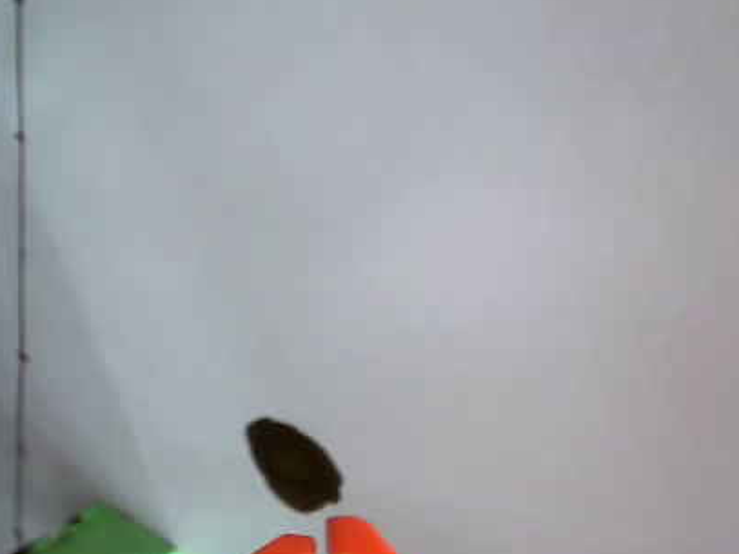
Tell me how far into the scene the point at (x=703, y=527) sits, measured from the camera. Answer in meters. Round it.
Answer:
About 0.09 m.
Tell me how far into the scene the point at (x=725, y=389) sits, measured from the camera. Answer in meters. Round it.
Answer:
About 0.08 m.
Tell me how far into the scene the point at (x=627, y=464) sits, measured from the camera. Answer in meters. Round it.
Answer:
About 0.09 m.
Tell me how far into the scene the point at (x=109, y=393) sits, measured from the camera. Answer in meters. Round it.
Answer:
About 0.15 m.
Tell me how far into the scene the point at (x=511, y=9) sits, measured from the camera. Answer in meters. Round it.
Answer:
About 0.09 m.
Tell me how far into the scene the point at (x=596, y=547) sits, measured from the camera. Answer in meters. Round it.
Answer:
About 0.10 m.
